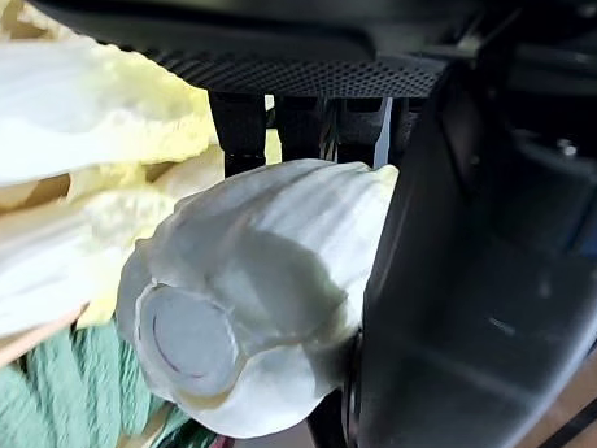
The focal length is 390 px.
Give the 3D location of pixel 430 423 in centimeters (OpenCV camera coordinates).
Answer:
(2.3, 3.4, 6.7)

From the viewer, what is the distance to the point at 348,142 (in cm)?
13.9

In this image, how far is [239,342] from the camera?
0.07 metres

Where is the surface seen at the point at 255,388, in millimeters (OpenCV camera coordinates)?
(-7, 29, 72)

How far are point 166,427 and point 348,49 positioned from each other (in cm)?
73.2

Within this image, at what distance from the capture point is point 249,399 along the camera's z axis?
72mm

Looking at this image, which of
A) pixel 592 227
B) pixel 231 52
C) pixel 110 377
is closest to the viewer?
pixel 592 227

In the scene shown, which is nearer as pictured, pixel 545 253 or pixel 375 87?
pixel 545 253

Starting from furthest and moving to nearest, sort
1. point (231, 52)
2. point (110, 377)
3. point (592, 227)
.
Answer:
1. point (110, 377)
2. point (231, 52)
3. point (592, 227)

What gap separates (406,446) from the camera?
7.2 centimetres

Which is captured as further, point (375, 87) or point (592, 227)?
point (375, 87)

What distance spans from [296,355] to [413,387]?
0.067 feet

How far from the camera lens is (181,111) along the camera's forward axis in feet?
1.02

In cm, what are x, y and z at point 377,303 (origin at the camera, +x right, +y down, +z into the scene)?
(1.3, 1.3, 6.4)

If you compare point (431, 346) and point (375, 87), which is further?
point (375, 87)

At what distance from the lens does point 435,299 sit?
5.2cm

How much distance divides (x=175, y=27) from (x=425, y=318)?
0.175 ft

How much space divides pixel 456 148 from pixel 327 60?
0.03m

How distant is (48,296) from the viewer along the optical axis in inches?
11.83

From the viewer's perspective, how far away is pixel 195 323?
7.4cm

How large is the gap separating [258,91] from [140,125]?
0.756ft

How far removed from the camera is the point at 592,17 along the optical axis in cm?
4.2

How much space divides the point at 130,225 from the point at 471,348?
323 millimetres
